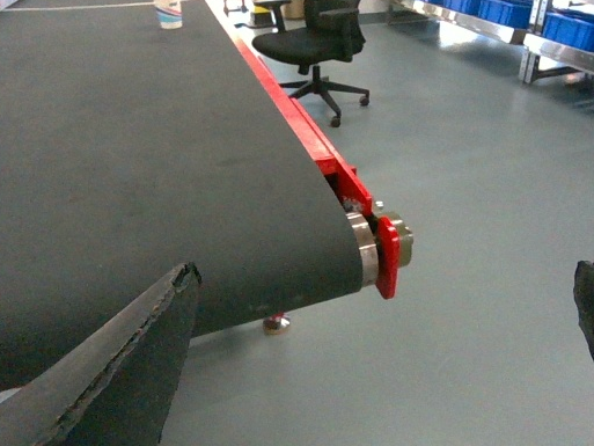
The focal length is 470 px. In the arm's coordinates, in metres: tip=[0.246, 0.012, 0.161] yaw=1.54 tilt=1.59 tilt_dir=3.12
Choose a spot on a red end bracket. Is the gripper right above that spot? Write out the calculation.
Red end bracket: at (389, 255)
Where the gripper would land: below the picture
Gap right in the picture: about 0.037 m
Gap up in the picture: about 0.316 m
Picture right, in the arm's axes = (cos(yaw), sin(yaw)) = (cos(1.54), sin(1.54)) = (0.031, 1.000)
Picture up, in the arm's axes = (-sin(yaw), cos(yaw)) = (-1.000, 0.031)
Move = gap right * picture right + gap up * picture up = 0.037 * (0.031, 1.000) + 0.316 * (-1.000, 0.031) = (-0.315, 0.047) m
New position = tip + move = (0.246, 0.012) + (-0.315, 0.047) = (-0.069, 0.059) m
Distance to move = sqrt((-0.315)^2 + 0.047^2) = 0.318 m
Lined up (within 0.02 m)? 0.318 >= 0.02, so no
